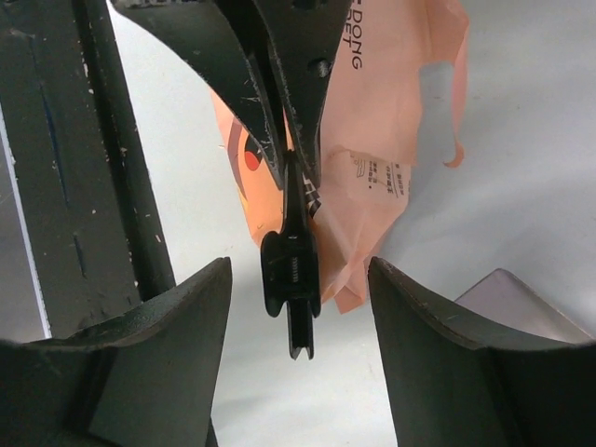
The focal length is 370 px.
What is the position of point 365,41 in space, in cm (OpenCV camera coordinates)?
(3.9, -11.4, 22.5)

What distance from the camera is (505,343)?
6.6cm

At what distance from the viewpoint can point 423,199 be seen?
0.311m

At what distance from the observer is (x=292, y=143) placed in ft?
0.496

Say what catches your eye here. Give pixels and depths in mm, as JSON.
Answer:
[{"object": "black clip", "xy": [291, 279], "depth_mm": 156}, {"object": "salmon-pink bag", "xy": [386, 129], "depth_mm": 229}]

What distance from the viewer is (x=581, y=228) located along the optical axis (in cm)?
28.3

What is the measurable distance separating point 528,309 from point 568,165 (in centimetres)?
11.9

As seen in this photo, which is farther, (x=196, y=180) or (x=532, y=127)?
(x=196, y=180)

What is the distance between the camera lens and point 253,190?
0.258 metres

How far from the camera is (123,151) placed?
0.400 meters

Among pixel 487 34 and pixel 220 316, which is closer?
pixel 220 316

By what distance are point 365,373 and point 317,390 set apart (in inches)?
1.88

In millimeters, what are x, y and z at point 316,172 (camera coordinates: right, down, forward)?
(6, -24, 165)

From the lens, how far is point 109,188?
0.384 m

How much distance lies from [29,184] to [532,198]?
0.504m

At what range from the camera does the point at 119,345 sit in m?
0.065

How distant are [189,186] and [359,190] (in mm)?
218
